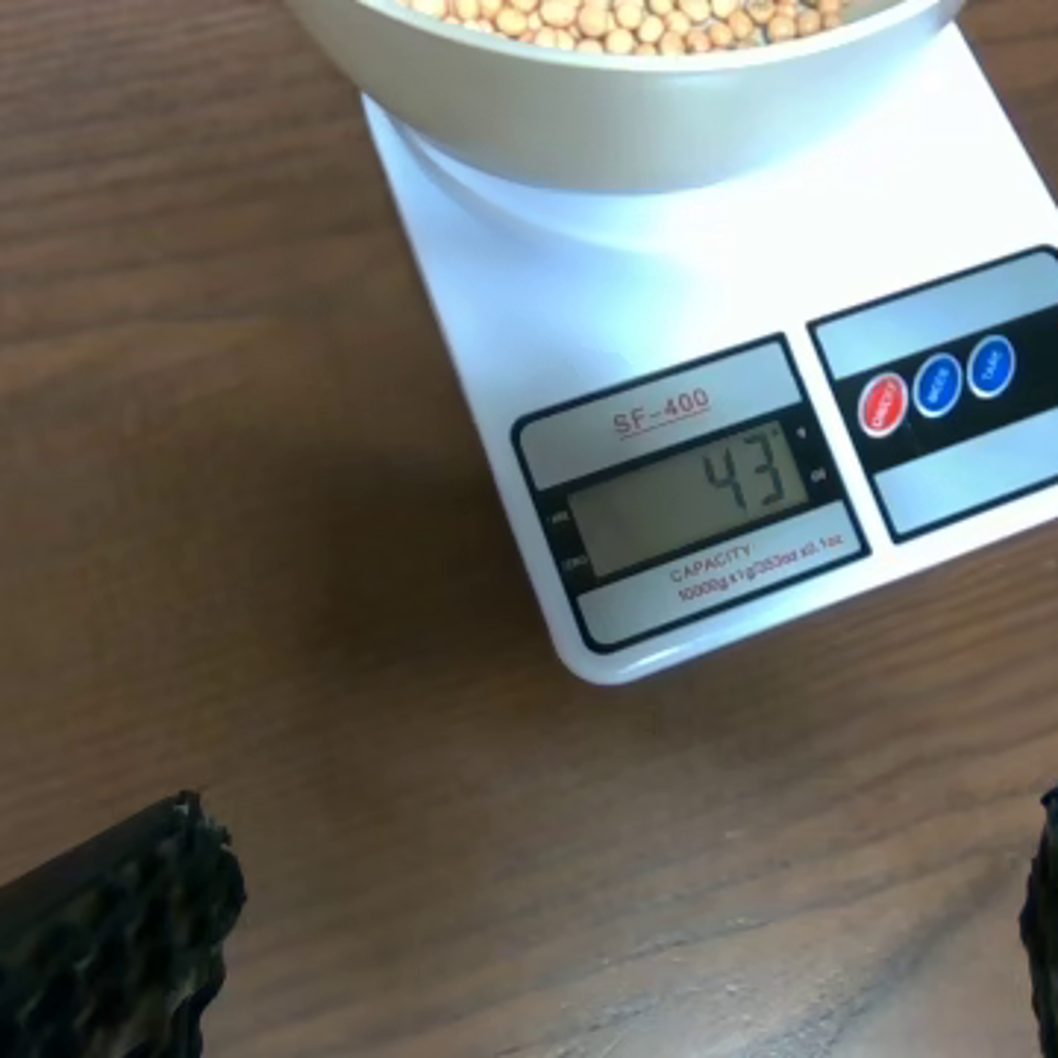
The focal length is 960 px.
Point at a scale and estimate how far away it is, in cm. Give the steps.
Location: (797, 386)
Opposite edges: (468, 404), (1045, 191)
Size in pixels = √((1045 − 468)² + (404 − 191)²) = 615 px
Real size ≈ 15.0 cm
Distance = focal length × real size ÷ size in pixels = 960 × 15.0 ÷ 615 = 23.4 cm
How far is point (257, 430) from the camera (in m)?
0.230
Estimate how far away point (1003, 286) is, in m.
0.229
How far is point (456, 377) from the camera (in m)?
0.216
